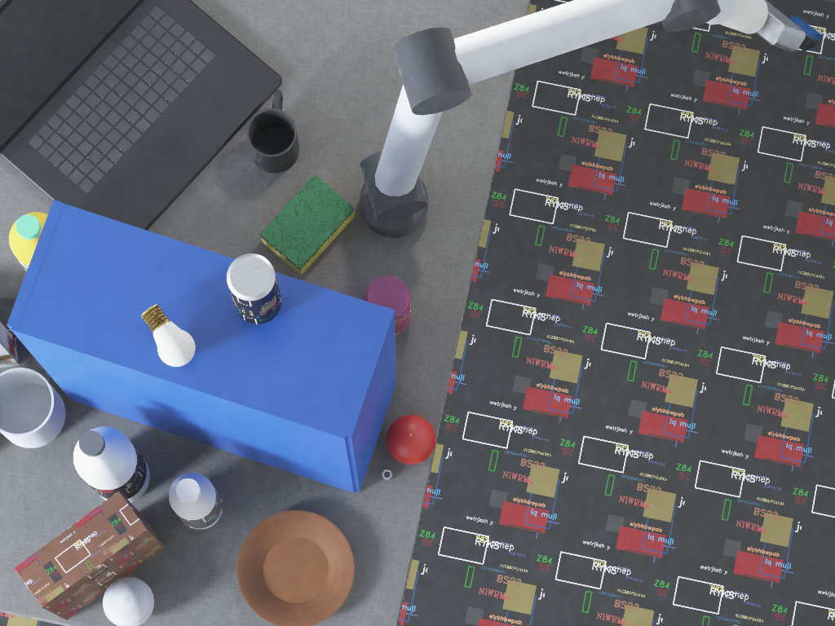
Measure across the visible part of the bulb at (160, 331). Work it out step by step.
Actual span ~ 7.7 cm
Edge pixels: (142, 314), (189, 360)
Apparent span = sqrt((189 - 142)**2 + (360 - 314)**2) = 66 px
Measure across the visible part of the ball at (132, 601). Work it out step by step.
Actual span ~ 6.5 cm
Edge pixels: (103, 601), (153, 601)
Apparent span = 153 - 103 = 50 px
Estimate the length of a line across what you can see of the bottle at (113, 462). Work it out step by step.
Actual span ~ 7.2 cm
Edge pixels: (90, 484), (133, 446)
Apparent span = sqrt((133 - 90)**2 + (484 - 446)**2) = 57 px
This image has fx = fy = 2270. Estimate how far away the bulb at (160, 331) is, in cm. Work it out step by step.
Depth = focal length * actual span / apparent span = 2270 * 7.7 / 66 = 264.8 cm
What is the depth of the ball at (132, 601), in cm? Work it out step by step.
Depth = focal length * actual span / apparent span = 2270 * 6.5 / 50 = 295.1 cm
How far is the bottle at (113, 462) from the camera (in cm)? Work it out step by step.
Depth = focal length * actual span / apparent span = 2270 * 7.2 / 57 = 286.7 cm
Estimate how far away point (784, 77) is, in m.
3.97
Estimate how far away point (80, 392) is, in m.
2.94
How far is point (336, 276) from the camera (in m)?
3.10
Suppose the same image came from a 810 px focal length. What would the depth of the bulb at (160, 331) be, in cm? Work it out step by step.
Depth = focal length * actual span / apparent span = 810 * 7.7 / 66 = 94.5 cm
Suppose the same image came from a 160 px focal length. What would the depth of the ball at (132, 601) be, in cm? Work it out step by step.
Depth = focal length * actual span / apparent span = 160 * 6.5 / 50 = 20.8 cm
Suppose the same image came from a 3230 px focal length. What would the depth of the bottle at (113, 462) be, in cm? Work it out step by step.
Depth = focal length * actual span / apparent span = 3230 * 7.2 / 57 = 408.0 cm
